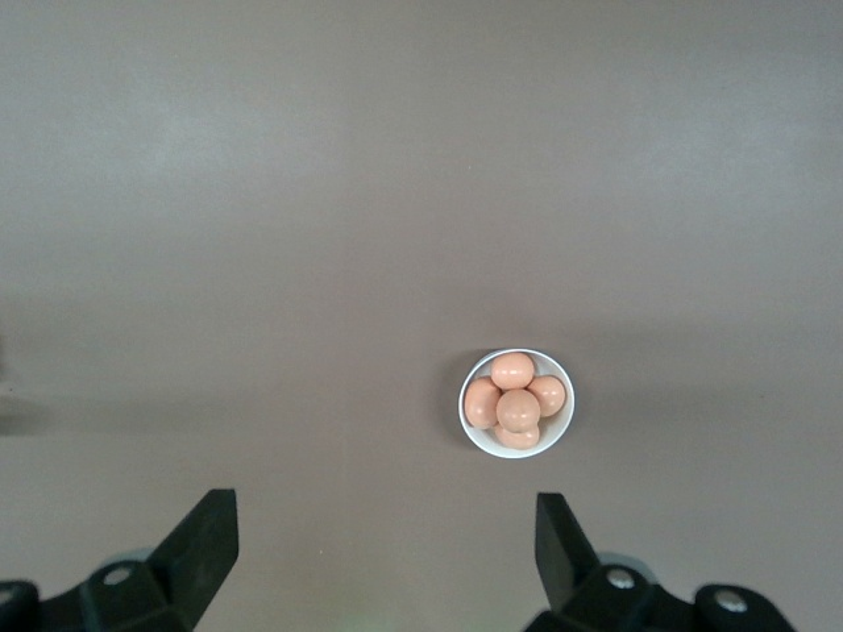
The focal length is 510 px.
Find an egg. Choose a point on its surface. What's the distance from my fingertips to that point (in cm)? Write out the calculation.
Where the fingertips would meet: pixel (391, 503), depth ≈ 16.4 cm
Egg: pixel (514, 369), depth ≈ 51.3 cm
Forward = object depth - fingertip depth = 51.3 - 16.4 = 34.9 cm
Right of the fingertips ≈ 10.1 cm
Down from the fingertips ≈ -0.8 cm
Total distance = √(forward² + right² + down²) = √(34.9² + 10.1² + (-0.8)²) = 36.3 cm
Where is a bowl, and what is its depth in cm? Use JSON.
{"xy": [555, 424], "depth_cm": 53.5}
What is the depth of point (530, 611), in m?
0.620
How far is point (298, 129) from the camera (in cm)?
50.9
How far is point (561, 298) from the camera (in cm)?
54.8
